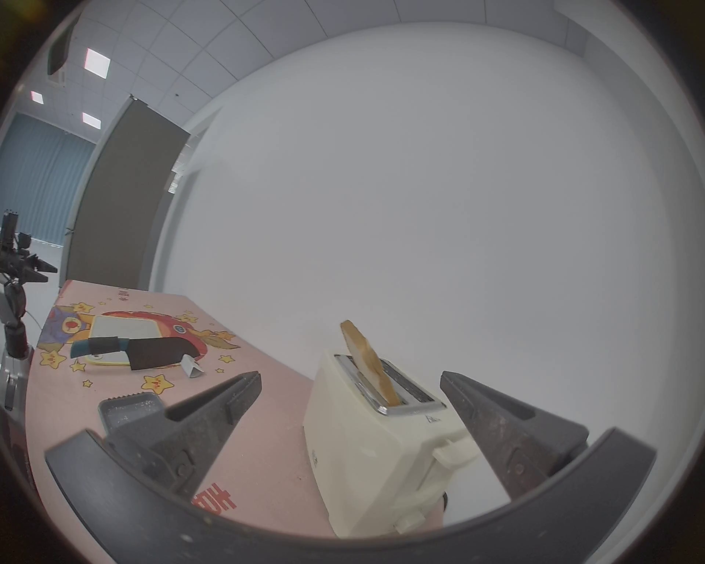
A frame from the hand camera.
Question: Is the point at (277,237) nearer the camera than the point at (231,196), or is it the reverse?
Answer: the point at (277,237)

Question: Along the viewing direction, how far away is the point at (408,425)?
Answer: 13.9 centimeters

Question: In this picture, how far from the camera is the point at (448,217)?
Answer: 40.8 centimeters

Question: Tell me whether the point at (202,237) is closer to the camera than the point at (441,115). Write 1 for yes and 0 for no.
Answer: 0

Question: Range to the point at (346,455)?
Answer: 14.5 centimeters

